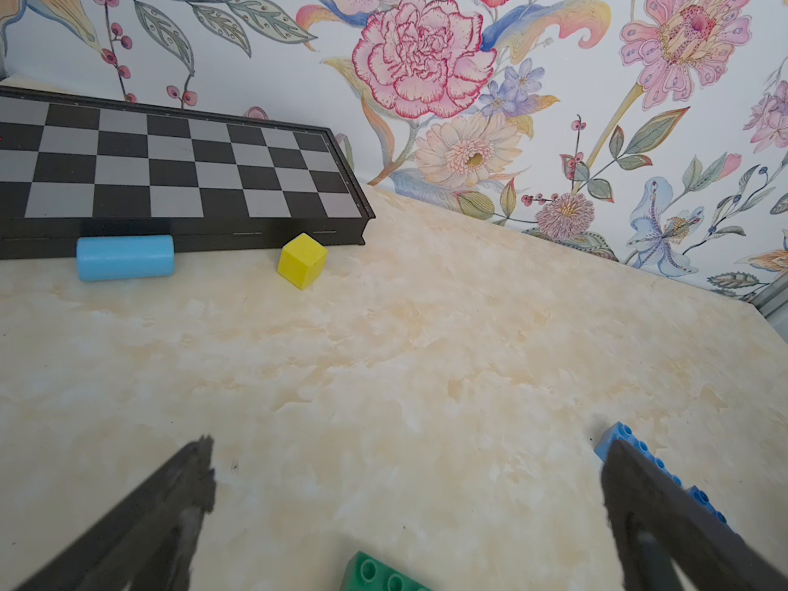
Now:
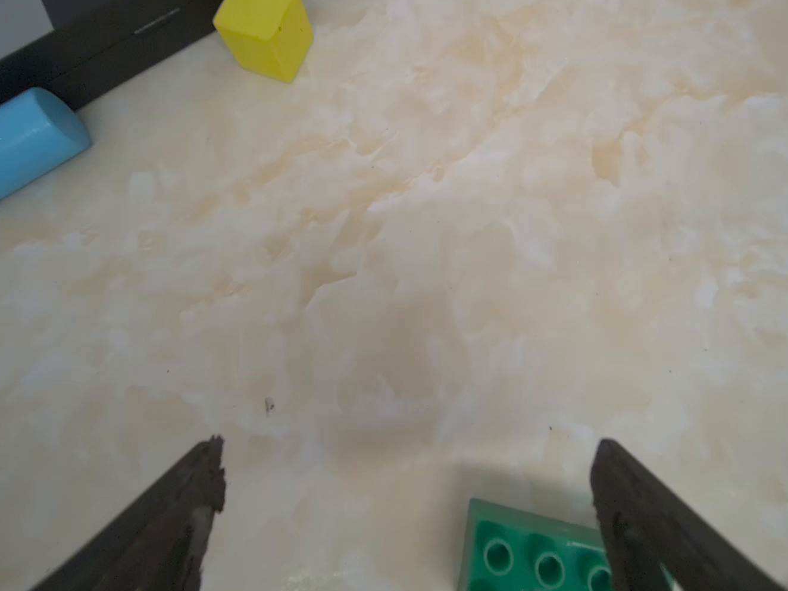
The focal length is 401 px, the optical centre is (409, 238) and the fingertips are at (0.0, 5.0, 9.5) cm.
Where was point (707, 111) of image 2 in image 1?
[503, 382]
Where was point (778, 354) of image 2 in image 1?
[525, 517]
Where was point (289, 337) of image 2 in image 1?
[260, 426]
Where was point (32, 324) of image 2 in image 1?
[83, 362]
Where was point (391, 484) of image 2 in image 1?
[301, 539]
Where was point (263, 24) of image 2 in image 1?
[308, 259]
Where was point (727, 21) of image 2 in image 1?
[515, 346]
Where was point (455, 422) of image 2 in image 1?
[349, 509]
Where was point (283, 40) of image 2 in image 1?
[312, 269]
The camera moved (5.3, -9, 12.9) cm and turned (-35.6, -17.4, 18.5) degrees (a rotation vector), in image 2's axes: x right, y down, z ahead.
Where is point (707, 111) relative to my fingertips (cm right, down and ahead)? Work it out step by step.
In image 1: (503, 382)
Lens distortion: small
With the camera's turn undone = (503, 382) rotated by (35.6, 17.4, -18.5) degrees = (653, 62)
Disparity in x = 653 - 707 = -54 px
Pixels from centre = 653 - 409 = 244 px
Depth = (focal length * move right - pixels from centre * move ahead) / disparity = (401 * 5.3 - 244 * 12.9) / (-54) = (2125.3 - 3147.6) / (-54) = -1022.3 / (-54) = 18.9 cm
Right of the camera: about 14.1 cm
Down from the camera: about -5.6 cm
Offset = (right, down, depth) - fingertips = (14.1, -5.6, 18.9) - (0.0, 5.0, 9.5) = (14.1, -10.6, 9.4) cm
Between the fingers? no
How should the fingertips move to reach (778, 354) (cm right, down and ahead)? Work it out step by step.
In image 1: (525, 517)
Lens distortion: small, but non-square pixels can throw off triangulation
Depth by eye: about 15.6 cm
Right of the camera: about 14.4 cm
Down from the camera: about 4.2 cm
Offset = (right, down, depth) - fingertips = (14.4, 4.2, 15.6) - (0.0, 5.0, 9.5) = (14.4, -0.8, 6.1) cm
Between the fingers? no
